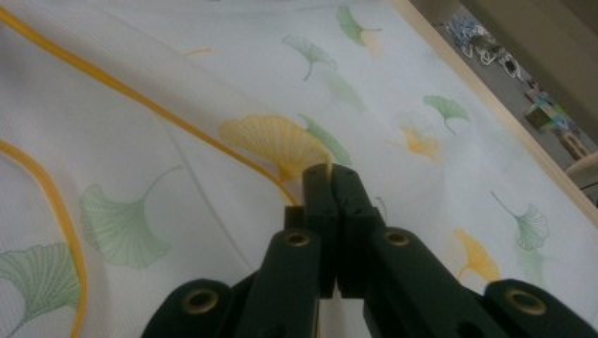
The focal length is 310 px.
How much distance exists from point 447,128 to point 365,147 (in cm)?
11.1

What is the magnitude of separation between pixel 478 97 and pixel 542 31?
1.260 meters

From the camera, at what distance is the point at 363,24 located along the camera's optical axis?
1.128ft

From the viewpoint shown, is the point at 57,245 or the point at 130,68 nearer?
the point at 57,245

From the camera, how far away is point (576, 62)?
121.0cm

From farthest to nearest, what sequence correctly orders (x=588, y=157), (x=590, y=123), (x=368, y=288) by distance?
(x=588, y=157)
(x=590, y=123)
(x=368, y=288)

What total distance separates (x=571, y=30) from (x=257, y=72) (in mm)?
1490

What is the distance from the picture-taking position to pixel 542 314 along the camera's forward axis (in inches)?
2.00

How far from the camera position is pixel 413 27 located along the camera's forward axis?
0.386 m

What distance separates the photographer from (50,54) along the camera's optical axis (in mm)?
190

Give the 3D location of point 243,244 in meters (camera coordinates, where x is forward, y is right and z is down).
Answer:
(0.176, -0.032, 0.043)

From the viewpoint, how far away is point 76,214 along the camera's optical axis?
0.502 feet

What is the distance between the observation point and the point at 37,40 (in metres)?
0.184

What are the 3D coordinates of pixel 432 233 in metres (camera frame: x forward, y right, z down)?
(0.233, 0.102, 0.049)

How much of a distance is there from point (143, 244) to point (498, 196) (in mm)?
296

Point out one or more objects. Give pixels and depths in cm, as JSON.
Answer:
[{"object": "leaf-print cloth", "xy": [394, 78], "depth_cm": 31.6}]

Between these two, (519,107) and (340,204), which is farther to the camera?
(519,107)

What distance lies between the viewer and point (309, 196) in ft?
0.298
